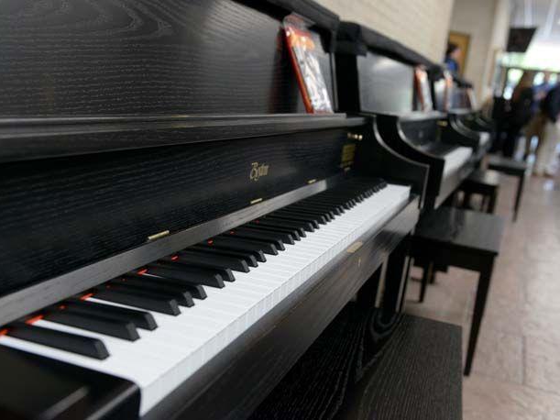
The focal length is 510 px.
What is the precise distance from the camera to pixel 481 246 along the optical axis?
2.20 m

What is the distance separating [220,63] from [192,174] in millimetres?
349

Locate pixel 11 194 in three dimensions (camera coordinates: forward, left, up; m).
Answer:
(0.67, 0.35, 0.02)

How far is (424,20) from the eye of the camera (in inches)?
201

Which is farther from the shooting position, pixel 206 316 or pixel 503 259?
pixel 503 259

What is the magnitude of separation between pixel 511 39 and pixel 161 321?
14243 millimetres

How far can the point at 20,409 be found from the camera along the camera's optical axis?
403mm

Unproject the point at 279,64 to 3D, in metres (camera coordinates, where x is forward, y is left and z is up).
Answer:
(1.54, 0.00, 0.43)

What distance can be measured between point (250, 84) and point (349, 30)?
0.85 metres

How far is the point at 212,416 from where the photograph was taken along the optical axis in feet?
2.25

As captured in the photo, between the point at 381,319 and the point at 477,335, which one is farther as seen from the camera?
the point at 477,335

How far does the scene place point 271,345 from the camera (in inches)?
33.0

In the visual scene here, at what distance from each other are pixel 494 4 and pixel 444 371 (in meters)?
10.3

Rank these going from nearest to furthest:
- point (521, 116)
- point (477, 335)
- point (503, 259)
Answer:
point (477, 335) → point (503, 259) → point (521, 116)

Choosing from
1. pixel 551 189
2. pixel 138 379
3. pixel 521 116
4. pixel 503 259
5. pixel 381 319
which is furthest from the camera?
pixel 521 116

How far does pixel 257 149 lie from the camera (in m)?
1.33

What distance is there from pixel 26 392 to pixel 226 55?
1.02 metres

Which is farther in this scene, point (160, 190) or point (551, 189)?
point (551, 189)

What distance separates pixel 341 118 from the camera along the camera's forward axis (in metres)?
1.67

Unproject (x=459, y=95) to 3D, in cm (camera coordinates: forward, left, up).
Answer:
(598, -210, 133)

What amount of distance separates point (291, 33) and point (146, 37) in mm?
674

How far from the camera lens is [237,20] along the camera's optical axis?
134cm

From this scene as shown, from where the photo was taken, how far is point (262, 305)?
832 millimetres
